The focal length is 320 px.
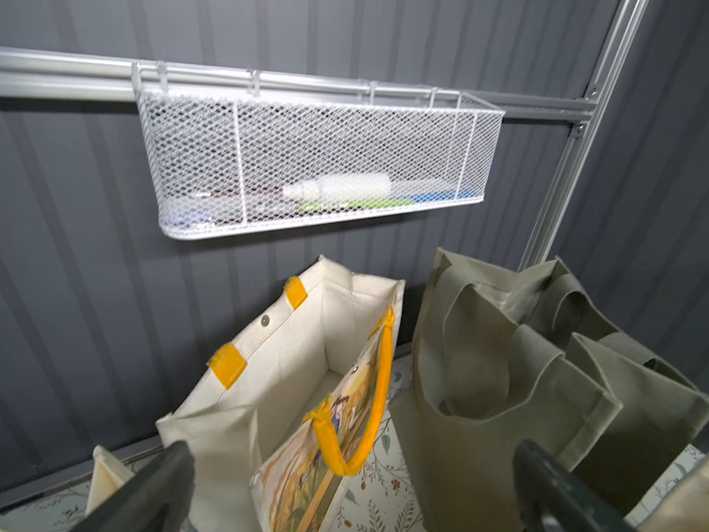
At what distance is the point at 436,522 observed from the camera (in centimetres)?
41.6

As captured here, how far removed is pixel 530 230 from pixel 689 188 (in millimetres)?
264

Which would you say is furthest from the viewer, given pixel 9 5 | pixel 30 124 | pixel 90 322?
pixel 90 322

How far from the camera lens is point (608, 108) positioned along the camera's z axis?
64.0cm

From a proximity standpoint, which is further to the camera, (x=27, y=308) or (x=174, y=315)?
(x=174, y=315)

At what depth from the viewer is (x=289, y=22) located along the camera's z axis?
13.65 inches

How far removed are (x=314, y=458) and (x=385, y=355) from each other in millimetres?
143

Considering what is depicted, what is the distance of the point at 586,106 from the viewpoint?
0.626 meters

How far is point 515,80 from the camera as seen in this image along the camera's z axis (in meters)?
0.535

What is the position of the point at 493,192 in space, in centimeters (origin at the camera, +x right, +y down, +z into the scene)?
(27.1, -13.4, 63.9)

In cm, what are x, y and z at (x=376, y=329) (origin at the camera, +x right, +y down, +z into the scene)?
(2.8, 7.4, 40.0)

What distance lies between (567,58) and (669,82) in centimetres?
17.0

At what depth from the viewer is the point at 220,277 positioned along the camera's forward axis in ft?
1.441

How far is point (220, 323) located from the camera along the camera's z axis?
0.470m

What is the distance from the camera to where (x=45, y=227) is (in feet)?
1.062

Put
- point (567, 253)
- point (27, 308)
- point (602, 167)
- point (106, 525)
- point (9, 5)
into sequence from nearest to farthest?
point (106, 525) < point (9, 5) < point (27, 308) < point (602, 167) < point (567, 253)

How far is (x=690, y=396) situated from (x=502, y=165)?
0.447 metres

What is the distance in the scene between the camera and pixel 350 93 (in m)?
0.396

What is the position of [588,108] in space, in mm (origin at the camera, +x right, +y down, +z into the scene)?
(447, -281, 632)

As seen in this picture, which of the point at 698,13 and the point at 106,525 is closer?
the point at 106,525

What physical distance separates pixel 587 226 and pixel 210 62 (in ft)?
2.472

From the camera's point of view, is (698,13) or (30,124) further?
(698,13)

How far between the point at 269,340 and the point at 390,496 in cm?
27.0
